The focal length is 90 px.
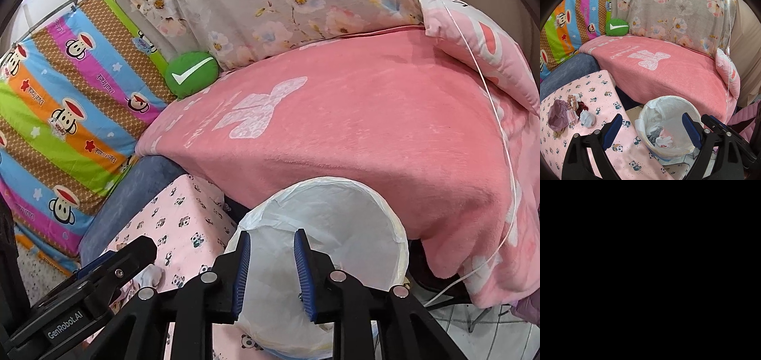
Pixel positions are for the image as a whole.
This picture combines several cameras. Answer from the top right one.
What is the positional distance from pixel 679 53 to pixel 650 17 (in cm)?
58.0

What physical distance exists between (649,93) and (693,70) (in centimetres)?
31.3

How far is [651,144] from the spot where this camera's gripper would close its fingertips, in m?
0.146

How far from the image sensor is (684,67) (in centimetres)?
49.1

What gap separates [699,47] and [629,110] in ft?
2.898

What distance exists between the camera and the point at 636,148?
209 millimetres

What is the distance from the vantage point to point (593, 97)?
30.5 centimetres

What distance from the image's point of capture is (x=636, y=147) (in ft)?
0.696

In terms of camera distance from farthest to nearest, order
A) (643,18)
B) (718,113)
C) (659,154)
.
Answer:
(643,18) → (718,113) → (659,154)

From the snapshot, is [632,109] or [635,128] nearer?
[635,128]

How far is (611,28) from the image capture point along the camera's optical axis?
82.3 centimetres

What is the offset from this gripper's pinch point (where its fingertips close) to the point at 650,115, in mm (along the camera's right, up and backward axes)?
(-10, -68, -220)

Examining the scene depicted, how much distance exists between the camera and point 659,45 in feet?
2.322

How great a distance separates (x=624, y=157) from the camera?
182mm

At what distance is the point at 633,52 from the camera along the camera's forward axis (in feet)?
1.779

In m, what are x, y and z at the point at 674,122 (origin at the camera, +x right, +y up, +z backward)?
(0.122, -0.174, -0.438)

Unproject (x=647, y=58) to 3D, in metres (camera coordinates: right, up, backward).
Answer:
(-0.031, 0.202, -0.503)

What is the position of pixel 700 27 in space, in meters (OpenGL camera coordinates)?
(0.470, 0.617, -0.548)

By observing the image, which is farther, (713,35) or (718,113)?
(713,35)

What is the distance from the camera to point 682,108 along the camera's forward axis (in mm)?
369

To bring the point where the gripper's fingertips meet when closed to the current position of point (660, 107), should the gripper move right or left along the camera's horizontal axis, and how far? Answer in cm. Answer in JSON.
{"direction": "right", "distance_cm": 3.6}

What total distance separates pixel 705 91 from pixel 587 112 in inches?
20.42

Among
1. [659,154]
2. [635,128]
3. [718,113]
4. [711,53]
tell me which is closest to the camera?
[659,154]

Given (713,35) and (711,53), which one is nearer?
(713,35)

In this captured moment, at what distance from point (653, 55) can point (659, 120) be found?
1.341ft

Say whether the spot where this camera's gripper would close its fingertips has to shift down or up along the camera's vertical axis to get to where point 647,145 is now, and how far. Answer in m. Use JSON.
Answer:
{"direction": "down", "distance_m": 0.124}

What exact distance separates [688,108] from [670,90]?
116 millimetres
